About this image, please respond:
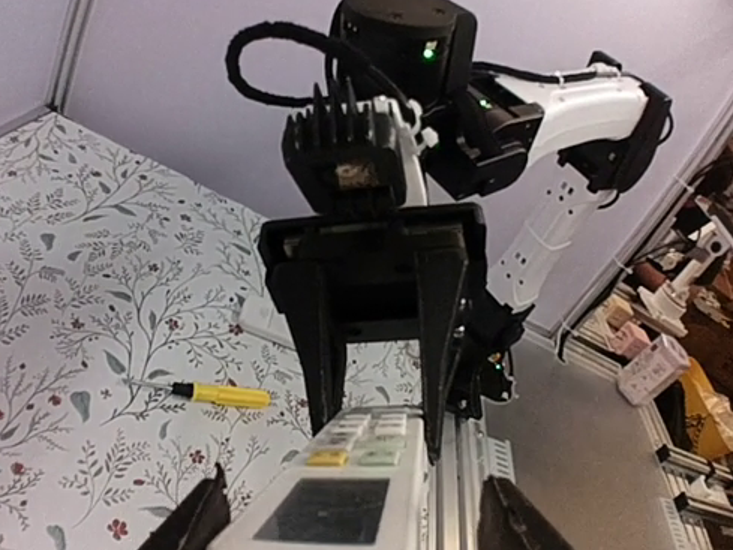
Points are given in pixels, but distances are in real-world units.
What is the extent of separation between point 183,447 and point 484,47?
25.33 inches

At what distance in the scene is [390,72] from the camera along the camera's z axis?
22.8cm

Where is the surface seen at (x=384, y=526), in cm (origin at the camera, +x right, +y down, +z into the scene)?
(0.3, 4.4, 8.3)

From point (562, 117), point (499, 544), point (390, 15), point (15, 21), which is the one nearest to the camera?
point (499, 544)

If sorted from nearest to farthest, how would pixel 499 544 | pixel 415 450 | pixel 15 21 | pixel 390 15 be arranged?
pixel 499 544, pixel 415 450, pixel 390 15, pixel 15 21

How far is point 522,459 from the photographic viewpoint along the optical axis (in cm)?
62.9

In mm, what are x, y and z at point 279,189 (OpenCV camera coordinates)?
(-142, -139, 817)

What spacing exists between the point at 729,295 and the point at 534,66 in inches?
145.02

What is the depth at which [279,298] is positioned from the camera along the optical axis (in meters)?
0.208

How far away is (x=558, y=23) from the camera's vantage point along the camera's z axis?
64.5 centimetres

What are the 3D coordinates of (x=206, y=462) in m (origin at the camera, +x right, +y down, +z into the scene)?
(-0.142, 0.170, 0.424)

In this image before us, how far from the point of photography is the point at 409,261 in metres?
0.212

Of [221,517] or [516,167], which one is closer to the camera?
[221,517]

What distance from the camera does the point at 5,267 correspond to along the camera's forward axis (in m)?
0.453

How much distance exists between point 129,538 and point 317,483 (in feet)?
1.060

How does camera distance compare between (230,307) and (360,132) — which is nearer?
(360,132)

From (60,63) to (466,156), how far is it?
2.526ft

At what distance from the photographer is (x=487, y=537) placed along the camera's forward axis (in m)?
0.090

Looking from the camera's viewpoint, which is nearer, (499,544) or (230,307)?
(499,544)

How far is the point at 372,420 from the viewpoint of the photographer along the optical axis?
0.182 metres

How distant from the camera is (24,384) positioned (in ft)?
1.242

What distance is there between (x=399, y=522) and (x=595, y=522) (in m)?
0.659

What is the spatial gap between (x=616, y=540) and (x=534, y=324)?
1.429 ft
